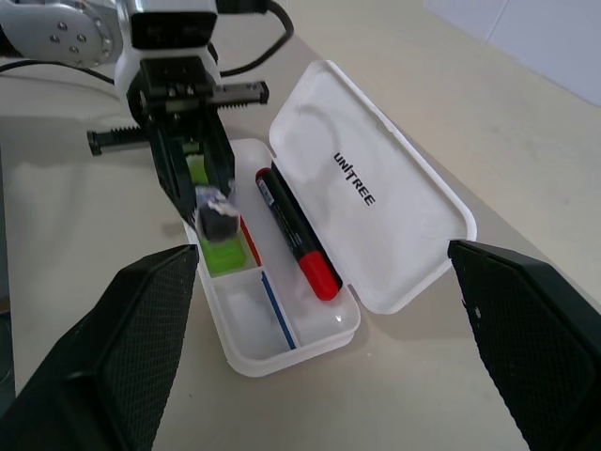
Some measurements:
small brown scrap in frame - no
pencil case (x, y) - x=376, y=207
